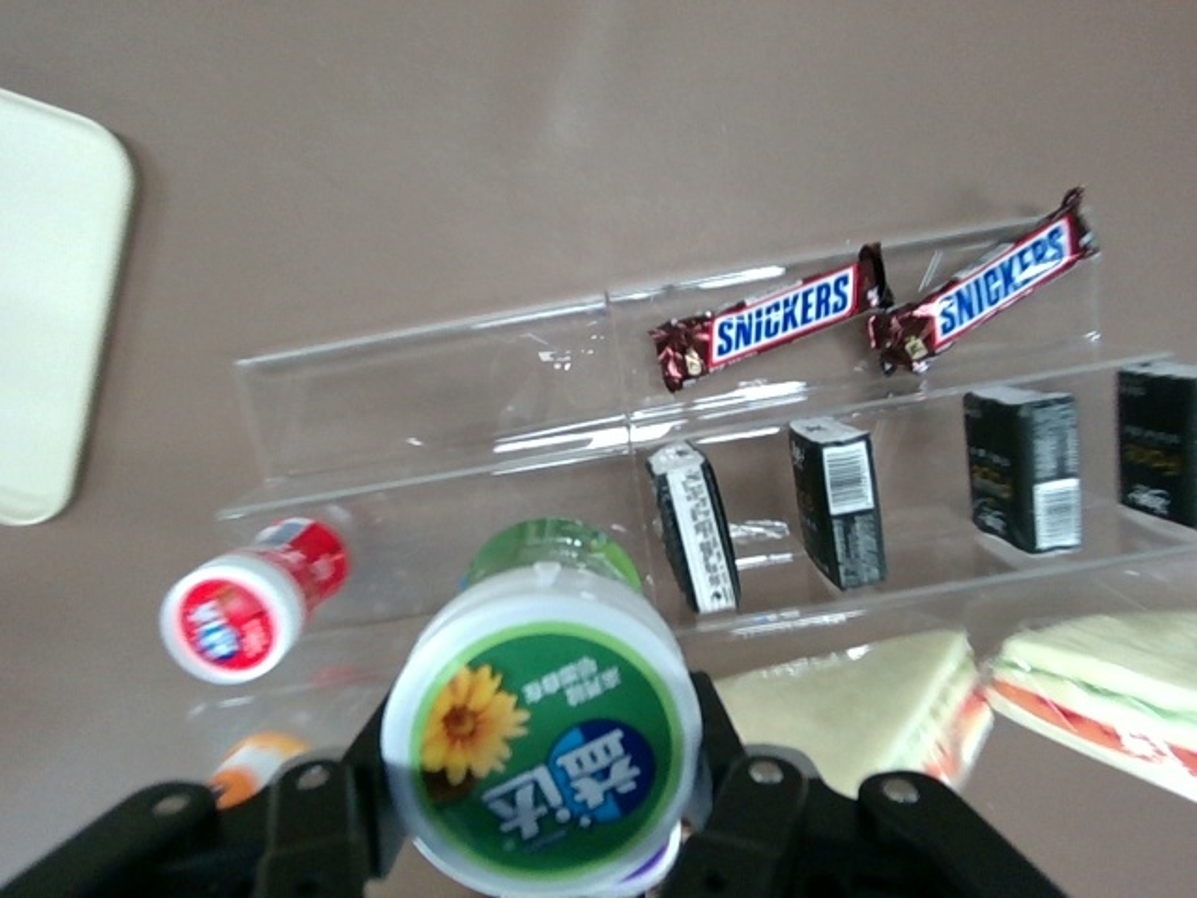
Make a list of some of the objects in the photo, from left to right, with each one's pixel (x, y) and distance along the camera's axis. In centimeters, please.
white plastic tray: [66, 184]; 44.1 cm
red white bottle: [230, 620]; 31.7 cm
orange white bottle: [251, 764]; 32.5 cm
Snickers bar: [689, 350]; 42.0 cm
small black box: [698, 547]; 33.6 cm
small black box: [833, 463]; 32.6 cm
Snickers bar: [908, 335]; 41.3 cm
sandwich: [911, 702]; 29.6 cm
small black box: [1022, 444]; 33.0 cm
sandwich: [1117, 691]; 29.2 cm
small black box: [1156, 401]; 34.9 cm

